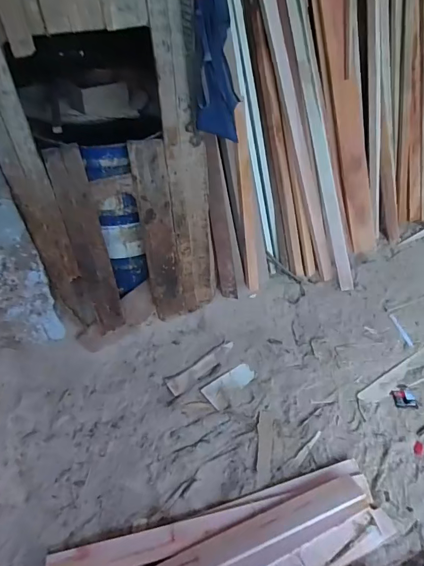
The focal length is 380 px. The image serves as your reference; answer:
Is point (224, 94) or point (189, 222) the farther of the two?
point (189, 222)

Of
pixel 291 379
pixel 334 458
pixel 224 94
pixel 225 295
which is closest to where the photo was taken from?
pixel 224 94

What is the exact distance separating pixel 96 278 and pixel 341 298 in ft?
4.376

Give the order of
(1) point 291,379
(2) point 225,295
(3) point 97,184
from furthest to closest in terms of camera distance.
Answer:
(2) point 225,295 → (1) point 291,379 → (3) point 97,184

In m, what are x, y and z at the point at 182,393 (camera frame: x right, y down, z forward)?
(-0.133, 0.503, 1.719)

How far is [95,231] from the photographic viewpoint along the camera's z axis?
1.460 metres

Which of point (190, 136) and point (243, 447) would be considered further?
point (243, 447)

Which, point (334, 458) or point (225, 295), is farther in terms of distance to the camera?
point (225, 295)

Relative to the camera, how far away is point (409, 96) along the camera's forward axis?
230.7cm

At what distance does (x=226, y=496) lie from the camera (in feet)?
4.729

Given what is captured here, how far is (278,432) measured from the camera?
1.599 m

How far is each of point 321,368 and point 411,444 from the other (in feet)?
1.530

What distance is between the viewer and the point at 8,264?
4.632ft

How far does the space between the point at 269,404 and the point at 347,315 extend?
702 mm

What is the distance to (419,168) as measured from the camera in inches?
99.79

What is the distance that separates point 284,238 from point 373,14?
1251 mm

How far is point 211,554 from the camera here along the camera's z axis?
1.294 m

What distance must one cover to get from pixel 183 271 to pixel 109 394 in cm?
66.6

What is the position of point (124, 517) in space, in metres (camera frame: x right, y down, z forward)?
(-0.335, 0.895, 1.440)

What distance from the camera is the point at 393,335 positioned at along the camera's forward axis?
1.944m

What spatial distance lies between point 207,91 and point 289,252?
116.2 cm

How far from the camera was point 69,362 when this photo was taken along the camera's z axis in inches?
70.12

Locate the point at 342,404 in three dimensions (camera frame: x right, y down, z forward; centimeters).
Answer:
(57.8, 53.6, 166.6)
